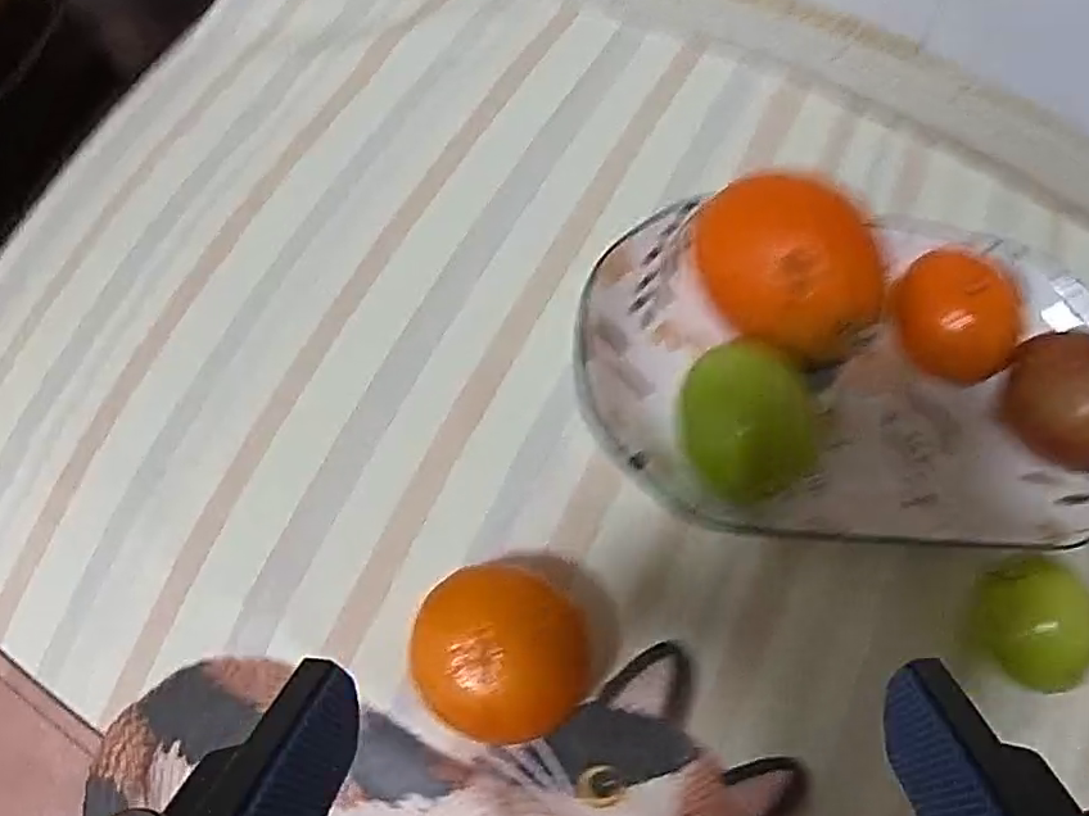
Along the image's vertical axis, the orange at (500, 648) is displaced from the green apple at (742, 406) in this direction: down.
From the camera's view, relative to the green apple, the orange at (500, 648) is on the left.
